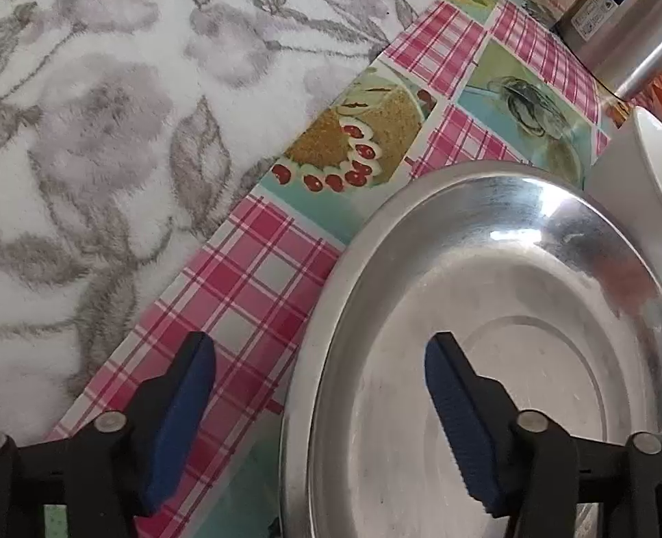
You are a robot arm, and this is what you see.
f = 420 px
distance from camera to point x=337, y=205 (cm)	17
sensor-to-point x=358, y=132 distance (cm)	19
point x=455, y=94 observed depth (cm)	23
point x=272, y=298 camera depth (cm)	14
